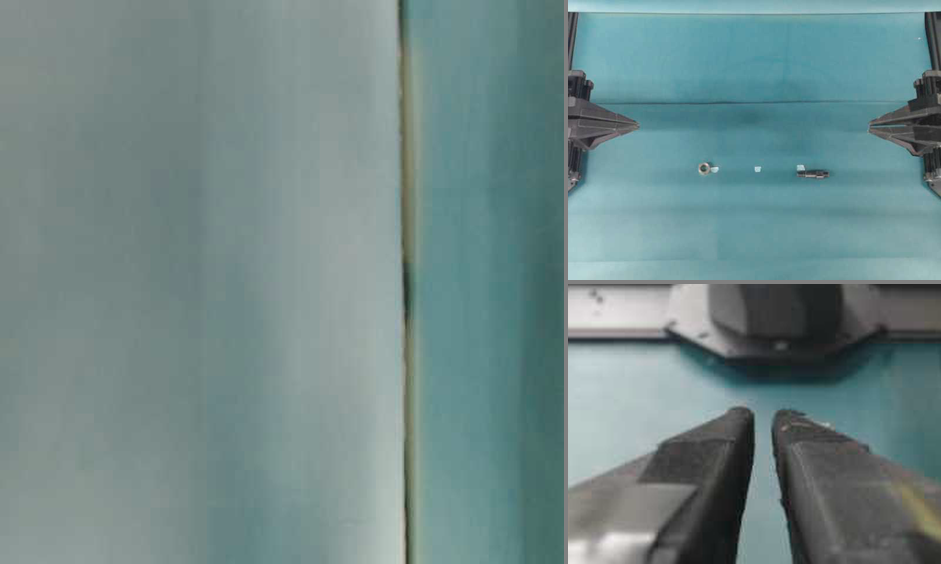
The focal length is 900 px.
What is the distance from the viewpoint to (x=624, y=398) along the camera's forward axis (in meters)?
0.68

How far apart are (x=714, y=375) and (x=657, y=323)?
0.11m

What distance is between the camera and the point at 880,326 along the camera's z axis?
74.1 centimetres

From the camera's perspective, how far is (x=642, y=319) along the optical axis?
796 millimetres

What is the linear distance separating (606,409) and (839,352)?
18.7cm

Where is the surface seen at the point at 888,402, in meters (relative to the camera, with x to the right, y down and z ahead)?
(0.101, -0.016, 0.676)

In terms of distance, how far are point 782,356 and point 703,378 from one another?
0.06 m

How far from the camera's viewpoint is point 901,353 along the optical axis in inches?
29.15

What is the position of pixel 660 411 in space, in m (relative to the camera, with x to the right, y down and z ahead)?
(-0.069, -0.010, 0.667)

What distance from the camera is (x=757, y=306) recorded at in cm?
69.4

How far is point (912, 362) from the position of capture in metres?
0.73

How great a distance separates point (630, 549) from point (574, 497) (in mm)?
17

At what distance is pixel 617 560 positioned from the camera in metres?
0.09

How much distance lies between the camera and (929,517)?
0.10m

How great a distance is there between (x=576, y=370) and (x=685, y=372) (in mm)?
86

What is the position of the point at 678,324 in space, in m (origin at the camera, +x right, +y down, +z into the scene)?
(-0.063, -0.082, 0.744)

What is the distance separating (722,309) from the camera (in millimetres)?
719
